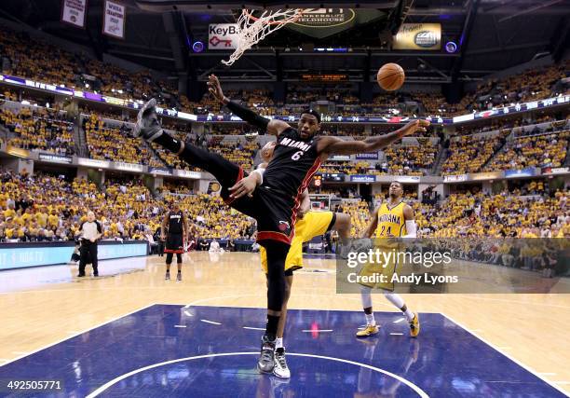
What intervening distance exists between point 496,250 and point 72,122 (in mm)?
31196

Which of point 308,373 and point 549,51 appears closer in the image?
point 308,373

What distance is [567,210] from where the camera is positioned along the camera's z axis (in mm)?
23344

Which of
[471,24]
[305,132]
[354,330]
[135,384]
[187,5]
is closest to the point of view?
[135,384]

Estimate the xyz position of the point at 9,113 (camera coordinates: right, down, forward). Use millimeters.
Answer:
(-18462, -5748, 29250)

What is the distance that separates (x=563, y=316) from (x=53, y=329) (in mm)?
8321

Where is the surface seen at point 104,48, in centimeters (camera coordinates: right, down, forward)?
(-1679, -1406, 4062)

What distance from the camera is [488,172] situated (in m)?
33.6

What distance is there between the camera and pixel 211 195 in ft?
124

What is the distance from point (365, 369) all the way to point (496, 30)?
4170 cm

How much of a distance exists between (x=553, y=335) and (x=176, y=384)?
5391mm

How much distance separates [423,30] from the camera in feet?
115

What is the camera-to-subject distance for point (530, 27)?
124ft

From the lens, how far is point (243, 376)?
158 inches

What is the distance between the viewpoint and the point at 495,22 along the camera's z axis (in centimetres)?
3747

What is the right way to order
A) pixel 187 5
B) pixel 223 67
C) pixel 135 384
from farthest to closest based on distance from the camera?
1. pixel 223 67
2. pixel 187 5
3. pixel 135 384

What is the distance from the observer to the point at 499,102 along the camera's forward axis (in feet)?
125

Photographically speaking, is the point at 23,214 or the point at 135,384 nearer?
the point at 135,384

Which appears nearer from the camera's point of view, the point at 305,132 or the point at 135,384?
the point at 135,384

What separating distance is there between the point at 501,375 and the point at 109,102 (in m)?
36.7

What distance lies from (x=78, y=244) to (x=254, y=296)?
30.2 ft

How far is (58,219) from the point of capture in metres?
17.6

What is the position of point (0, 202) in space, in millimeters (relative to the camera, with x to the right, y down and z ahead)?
(-11297, 148, 17312)
